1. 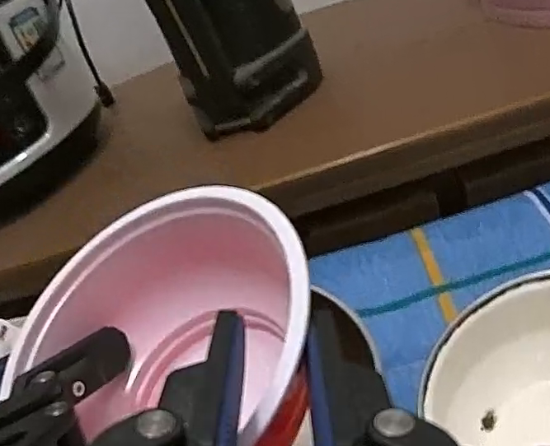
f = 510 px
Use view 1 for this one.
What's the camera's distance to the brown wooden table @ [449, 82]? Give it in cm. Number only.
33.7
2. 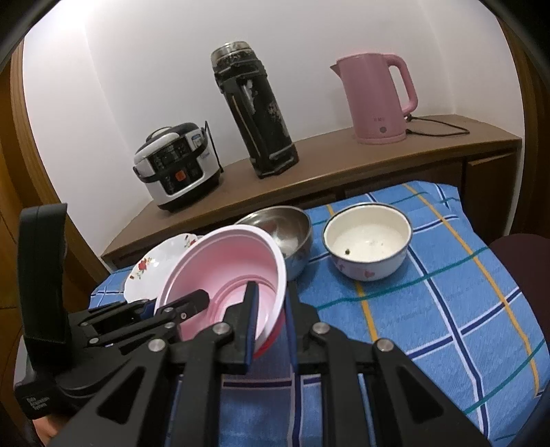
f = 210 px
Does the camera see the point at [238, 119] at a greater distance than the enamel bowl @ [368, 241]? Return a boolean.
True
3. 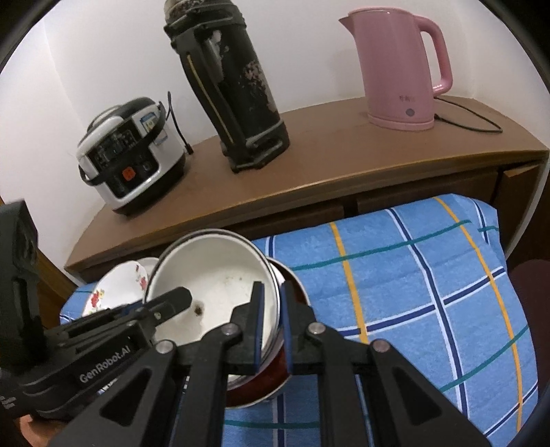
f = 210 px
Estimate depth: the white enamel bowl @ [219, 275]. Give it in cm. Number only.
16.9
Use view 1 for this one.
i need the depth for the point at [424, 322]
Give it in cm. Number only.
24.3
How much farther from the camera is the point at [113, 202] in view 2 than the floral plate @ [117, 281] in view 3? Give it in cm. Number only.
36.0
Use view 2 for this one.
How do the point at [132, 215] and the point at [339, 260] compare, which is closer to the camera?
point at [339, 260]
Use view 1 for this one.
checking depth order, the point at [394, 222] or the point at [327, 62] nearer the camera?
point at [394, 222]
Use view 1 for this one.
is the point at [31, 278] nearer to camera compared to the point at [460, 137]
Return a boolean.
False
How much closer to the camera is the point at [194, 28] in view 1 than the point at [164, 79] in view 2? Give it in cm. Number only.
24.4
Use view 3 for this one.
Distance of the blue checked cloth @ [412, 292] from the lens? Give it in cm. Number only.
16.0
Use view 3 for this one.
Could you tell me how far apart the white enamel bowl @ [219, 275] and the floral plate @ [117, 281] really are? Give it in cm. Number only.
23.6
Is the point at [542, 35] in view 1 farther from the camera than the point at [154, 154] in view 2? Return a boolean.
False
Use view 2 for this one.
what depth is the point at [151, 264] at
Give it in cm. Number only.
38.8
